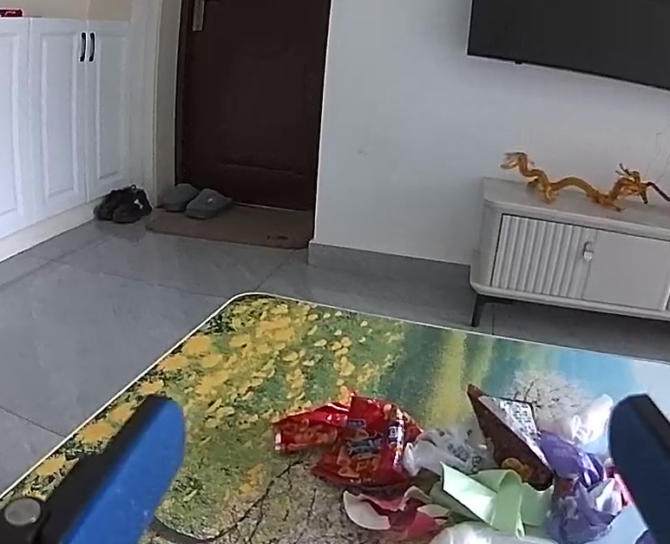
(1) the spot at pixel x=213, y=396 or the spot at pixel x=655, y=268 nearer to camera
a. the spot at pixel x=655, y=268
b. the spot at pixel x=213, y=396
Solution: b. the spot at pixel x=213, y=396
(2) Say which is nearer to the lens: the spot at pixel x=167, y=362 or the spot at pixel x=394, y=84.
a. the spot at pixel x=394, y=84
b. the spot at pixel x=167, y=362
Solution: b. the spot at pixel x=167, y=362
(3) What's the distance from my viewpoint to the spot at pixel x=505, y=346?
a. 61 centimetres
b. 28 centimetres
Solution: a. 61 centimetres
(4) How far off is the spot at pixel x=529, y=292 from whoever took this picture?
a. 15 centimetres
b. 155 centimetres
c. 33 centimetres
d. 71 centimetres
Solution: b. 155 centimetres
